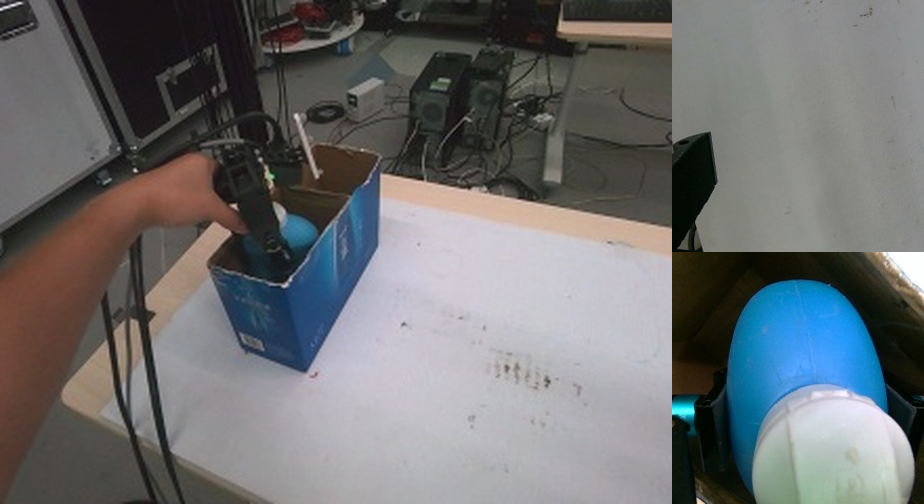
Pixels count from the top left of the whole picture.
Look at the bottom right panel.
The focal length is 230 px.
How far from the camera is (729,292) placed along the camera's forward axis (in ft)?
0.691

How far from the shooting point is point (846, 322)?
90mm

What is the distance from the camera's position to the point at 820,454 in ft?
0.175

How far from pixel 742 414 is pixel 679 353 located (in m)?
0.120

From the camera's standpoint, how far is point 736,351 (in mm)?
88

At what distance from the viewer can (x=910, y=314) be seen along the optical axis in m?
0.085

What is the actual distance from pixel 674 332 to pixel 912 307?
0.517ft

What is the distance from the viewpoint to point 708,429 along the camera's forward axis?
79 millimetres

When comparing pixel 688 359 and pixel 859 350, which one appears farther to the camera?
pixel 688 359

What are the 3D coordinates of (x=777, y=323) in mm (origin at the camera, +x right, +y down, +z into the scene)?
(-8, -20, 84)

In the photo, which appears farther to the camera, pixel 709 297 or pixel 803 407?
pixel 709 297

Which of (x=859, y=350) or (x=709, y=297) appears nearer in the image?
(x=859, y=350)

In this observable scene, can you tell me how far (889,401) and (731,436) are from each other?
6.6 cm

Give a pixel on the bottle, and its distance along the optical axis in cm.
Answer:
[802,357], 7.9 cm

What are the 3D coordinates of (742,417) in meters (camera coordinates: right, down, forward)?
(-0.020, 0.014, 0.081)

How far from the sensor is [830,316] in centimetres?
8.8

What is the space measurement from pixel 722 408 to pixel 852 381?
49 mm

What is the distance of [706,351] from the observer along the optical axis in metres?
0.218

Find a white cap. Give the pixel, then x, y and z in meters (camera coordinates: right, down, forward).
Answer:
[832,449], at (0.008, 0.017, 0.054)
